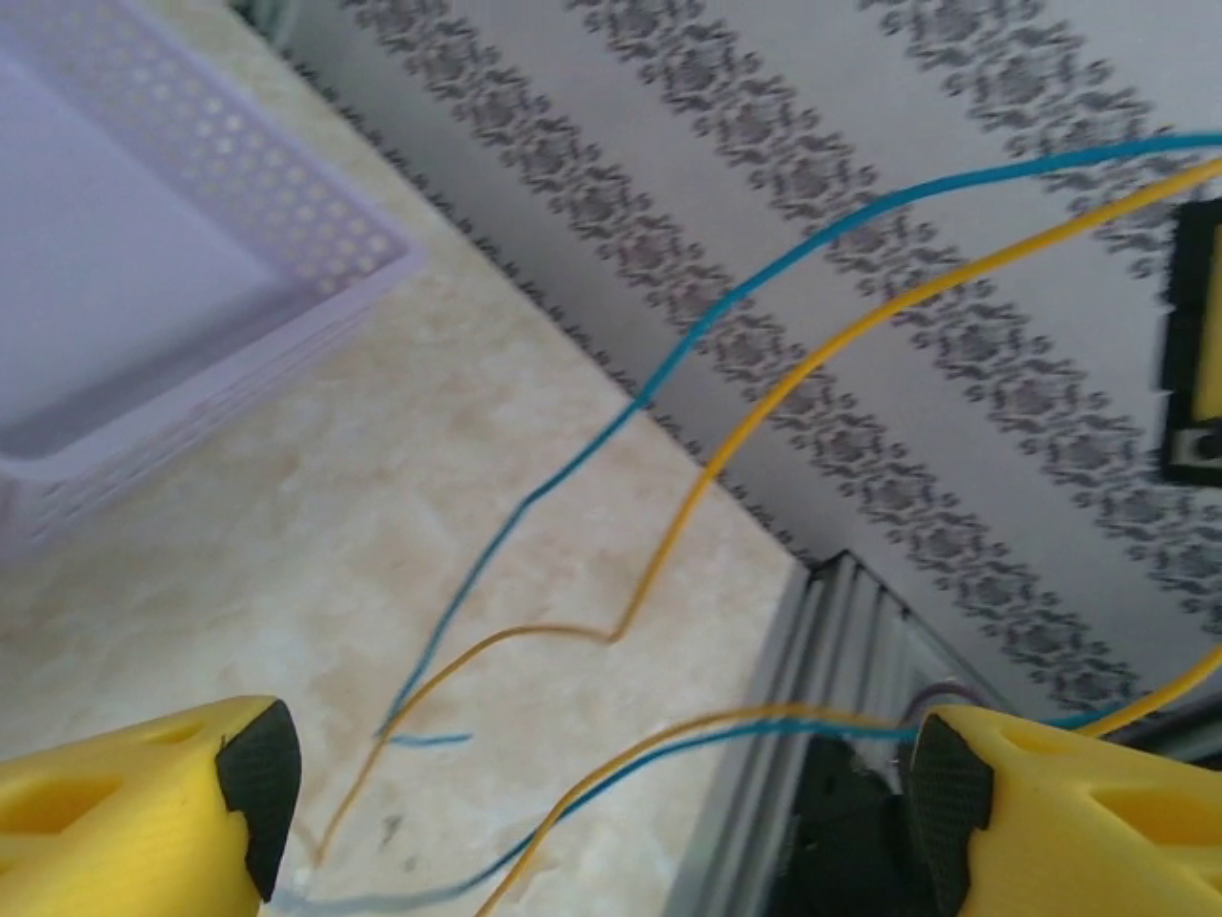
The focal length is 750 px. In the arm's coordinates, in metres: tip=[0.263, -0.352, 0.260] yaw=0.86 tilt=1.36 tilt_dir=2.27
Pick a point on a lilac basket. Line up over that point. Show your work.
Lilac basket: pixel (188, 258)
Spot straight below the gripper: below the picture
Offset right in the picture ≈ -0.133 m
Offset up in the picture ≈ 0.350 m
Picture right, in the arm's axes = (cos(yaw), sin(yaw)) = (cos(0.86), sin(0.86)) = (0.652, 0.758)
Picture up, in the arm's axes = (-sin(yaw), cos(yaw)) = (-0.758, 0.652)
Move = offset right × picture right + offset up × picture up = -0.133 × (0.652, 0.758) + 0.350 × (-0.758, 0.652) = (-0.352, 0.127) m
Target = tip + move = (0.263, -0.352) + (-0.352, 0.127) = (-0.089, -0.225) m
Distance to move = √((-0.352)² + 0.127²) = 0.374 m
Lined up before moving (within 0.02 m)? 0.374 ≥ 0.02, so no
